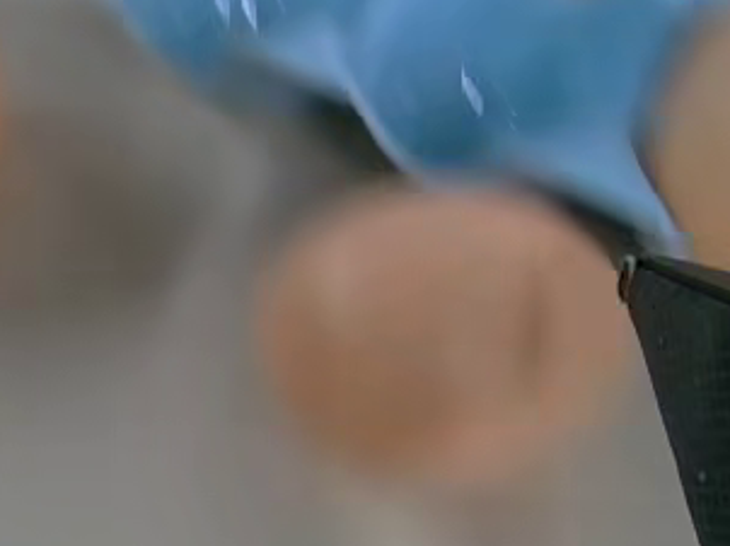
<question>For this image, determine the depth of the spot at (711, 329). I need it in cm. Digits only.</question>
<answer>8.9</answer>
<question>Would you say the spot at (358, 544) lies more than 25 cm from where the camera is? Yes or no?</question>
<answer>No</answer>
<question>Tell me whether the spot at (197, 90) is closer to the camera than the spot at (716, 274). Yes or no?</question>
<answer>No</answer>
